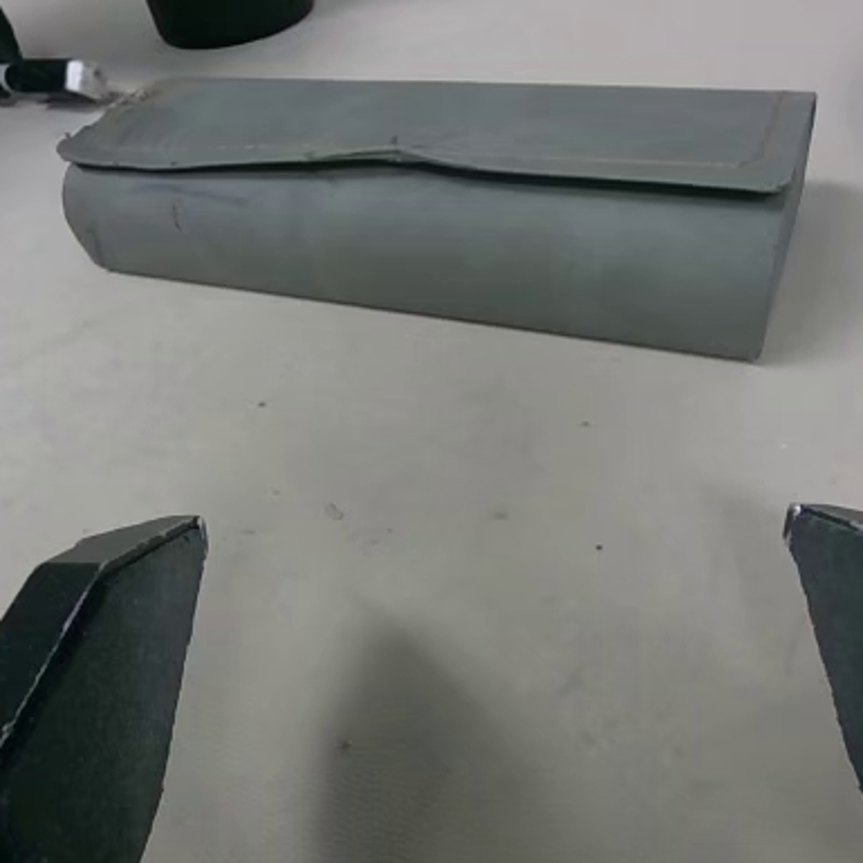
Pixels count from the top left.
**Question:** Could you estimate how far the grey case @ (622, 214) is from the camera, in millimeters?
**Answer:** approximately 147 mm

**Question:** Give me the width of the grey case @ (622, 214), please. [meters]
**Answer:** approximately 0.047 m

